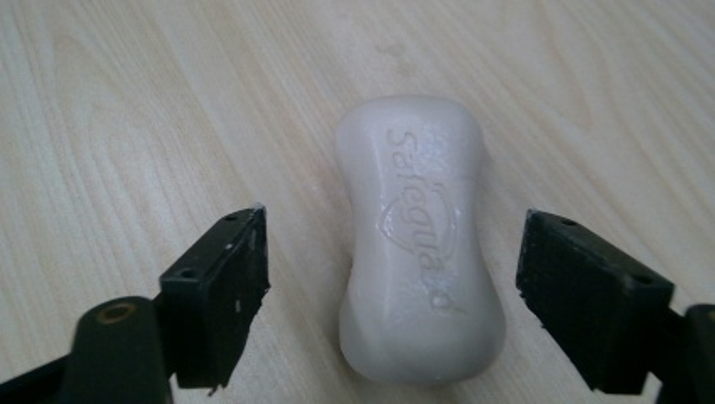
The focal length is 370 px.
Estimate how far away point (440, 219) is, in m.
0.109
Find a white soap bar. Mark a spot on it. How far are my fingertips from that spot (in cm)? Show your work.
Where the fingertips would meet: at (385, 223), depth ≈ 11.2 cm
White soap bar: at (420, 310), depth ≈ 10.3 cm
Ahead = object depth − fingertip depth = 10.3 − 11.2 = -0.9 cm
Right of the fingertips ≈ 0.9 cm
Down from the fingertips ≈ 2.4 cm
Total distance = √(ahead² + right² + down²) = √((-0.9)² + 0.9² + 2.4²) = 2.7 cm
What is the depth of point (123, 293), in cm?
13.2
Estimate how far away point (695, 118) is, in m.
0.154
